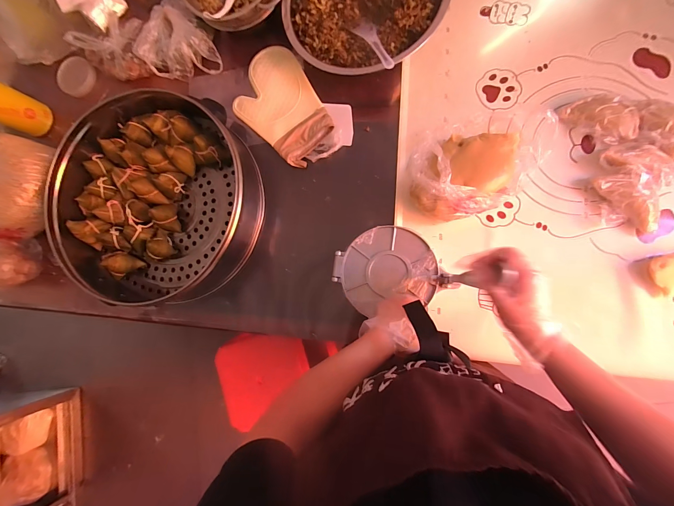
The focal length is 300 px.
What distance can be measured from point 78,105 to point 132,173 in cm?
32.0

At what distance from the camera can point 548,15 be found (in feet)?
2.012

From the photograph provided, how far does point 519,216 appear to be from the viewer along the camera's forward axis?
23.74 inches

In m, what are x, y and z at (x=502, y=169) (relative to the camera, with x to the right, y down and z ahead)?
(0.307, -0.154, 0.558)

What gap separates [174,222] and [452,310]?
2.149 feet

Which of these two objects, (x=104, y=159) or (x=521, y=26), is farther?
(x=104, y=159)

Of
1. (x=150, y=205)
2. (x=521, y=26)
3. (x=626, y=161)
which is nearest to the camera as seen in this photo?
(x=626, y=161)

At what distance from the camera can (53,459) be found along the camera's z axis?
4.970 feet

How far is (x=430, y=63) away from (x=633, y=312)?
627 mm

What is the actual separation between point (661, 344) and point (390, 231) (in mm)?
523

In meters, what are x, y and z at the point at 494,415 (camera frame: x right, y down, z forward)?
(0.125, 0.129, 0.240)

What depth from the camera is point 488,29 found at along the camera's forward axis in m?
0.642

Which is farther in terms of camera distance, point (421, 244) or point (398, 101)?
point (398, 101)

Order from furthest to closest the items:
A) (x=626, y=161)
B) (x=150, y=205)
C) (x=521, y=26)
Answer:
(x=150, y=205) → (x=521, y=26) → (x=626, y=161)

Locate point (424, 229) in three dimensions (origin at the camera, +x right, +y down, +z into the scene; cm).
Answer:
(18.3, -4.9, 63.3)

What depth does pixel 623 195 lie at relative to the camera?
544mm

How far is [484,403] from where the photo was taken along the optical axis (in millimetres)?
251

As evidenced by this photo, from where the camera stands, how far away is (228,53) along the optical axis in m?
0.815

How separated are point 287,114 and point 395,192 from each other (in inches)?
11.89

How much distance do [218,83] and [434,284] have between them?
0.699m

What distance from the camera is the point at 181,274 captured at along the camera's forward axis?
714mm

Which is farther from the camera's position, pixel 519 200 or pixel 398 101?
pixel 398 101

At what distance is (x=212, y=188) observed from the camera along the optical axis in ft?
2.359
